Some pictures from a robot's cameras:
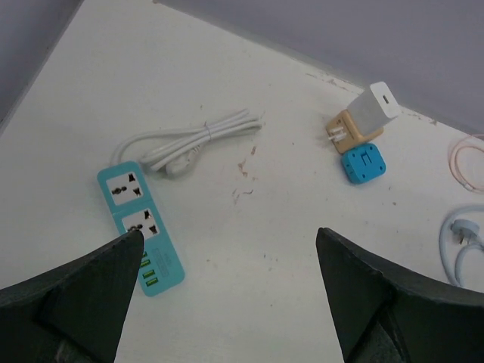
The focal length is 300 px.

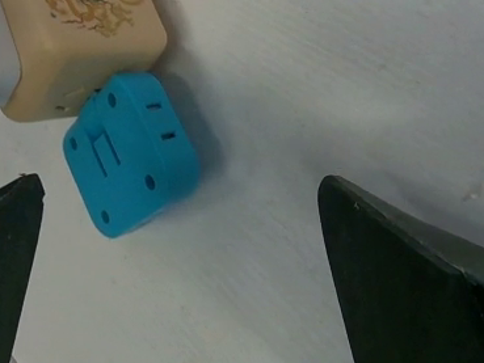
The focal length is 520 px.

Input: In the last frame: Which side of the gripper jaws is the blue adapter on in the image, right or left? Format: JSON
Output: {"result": "left"}
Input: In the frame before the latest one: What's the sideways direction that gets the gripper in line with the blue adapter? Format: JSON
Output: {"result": "right"}
